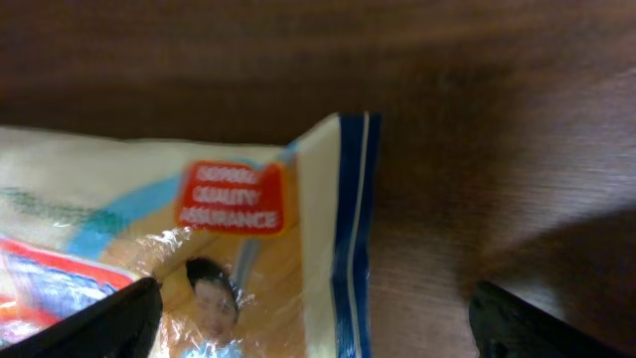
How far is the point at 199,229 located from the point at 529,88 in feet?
0.29

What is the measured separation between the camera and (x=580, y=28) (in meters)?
0.07

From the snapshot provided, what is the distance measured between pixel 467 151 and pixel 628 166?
3.4 cm

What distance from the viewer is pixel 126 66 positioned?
12.0cm

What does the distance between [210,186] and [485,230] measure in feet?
0.25

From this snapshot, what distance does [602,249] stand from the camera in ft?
0.27

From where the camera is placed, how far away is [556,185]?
0.08 m

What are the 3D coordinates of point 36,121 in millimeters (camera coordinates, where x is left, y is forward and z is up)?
(130, 149, 26)

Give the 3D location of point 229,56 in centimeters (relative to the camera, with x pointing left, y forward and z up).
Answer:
(2.8, 10.3, 3.9)

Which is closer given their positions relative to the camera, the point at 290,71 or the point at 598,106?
the point at 598,106

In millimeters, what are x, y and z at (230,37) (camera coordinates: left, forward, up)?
(27, 101, 44)

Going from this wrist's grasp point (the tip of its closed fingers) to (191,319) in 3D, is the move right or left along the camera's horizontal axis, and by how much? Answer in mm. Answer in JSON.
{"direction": "left", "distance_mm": 35}

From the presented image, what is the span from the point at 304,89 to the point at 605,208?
8.4 centimetres

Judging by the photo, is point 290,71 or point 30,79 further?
point 30,79

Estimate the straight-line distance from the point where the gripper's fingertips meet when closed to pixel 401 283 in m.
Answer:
0.03

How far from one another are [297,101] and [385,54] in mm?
29

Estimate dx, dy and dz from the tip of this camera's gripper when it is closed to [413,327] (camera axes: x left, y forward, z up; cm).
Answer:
(-3.4, 1.4, -1.6)

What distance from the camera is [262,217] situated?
0.260ft

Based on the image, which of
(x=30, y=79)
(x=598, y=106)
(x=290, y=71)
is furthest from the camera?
(x=30, y=79)

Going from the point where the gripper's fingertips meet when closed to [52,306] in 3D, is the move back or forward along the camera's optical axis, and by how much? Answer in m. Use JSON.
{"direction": "forward", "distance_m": 0.035}

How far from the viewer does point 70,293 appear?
120 millimetres

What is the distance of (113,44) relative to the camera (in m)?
0.12

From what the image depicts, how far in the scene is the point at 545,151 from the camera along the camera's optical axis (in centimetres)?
8.0

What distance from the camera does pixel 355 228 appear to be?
98mm

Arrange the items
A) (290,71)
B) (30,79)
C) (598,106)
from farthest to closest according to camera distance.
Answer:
(30,79) > (290,71) > (598,106)

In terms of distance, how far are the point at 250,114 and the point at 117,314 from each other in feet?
0.22
